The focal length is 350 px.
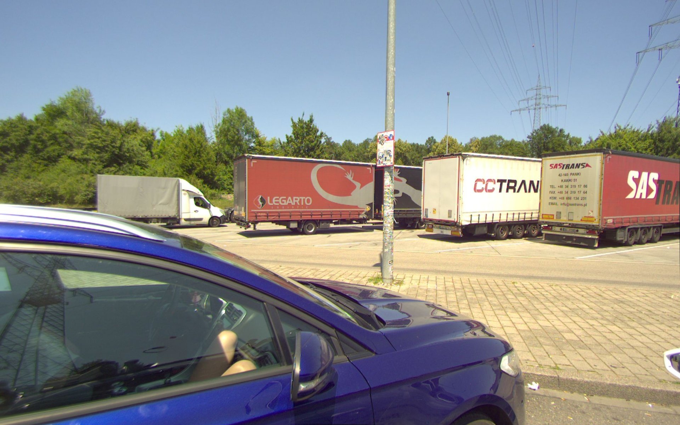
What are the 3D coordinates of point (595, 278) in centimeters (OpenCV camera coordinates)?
(568, 136, 783)

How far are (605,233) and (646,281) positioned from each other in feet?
30.9

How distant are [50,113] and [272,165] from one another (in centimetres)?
4282

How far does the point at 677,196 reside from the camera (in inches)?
725

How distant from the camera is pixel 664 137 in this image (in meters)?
35.8

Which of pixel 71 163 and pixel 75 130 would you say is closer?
pixel 71 163

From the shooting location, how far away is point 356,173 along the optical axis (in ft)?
67.3

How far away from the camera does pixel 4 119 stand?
39.6 meters

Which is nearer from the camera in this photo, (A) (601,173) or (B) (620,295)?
(B) (620,295)

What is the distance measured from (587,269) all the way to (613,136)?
124ft

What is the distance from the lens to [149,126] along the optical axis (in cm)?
4563

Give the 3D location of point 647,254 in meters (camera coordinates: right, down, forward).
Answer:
(11.21, 1.37, 12.81)

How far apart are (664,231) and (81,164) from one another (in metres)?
48.3

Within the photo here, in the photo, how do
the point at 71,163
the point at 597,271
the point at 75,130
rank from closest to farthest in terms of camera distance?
the point at 597,271, the point at 71,163, the point at 75,130

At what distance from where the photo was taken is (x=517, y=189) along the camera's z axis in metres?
18.0

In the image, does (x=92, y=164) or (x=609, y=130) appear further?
(x=609, y=130)

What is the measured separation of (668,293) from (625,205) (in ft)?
39.6

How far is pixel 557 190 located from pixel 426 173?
5.78 meters

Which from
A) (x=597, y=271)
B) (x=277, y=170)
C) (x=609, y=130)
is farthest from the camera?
(x=609, y=130)

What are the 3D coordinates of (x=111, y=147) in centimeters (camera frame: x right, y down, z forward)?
(-2351, -662, 3549)

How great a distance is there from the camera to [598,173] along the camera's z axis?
14106 mm

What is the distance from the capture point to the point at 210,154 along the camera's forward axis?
37800mm

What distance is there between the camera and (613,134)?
3830cm
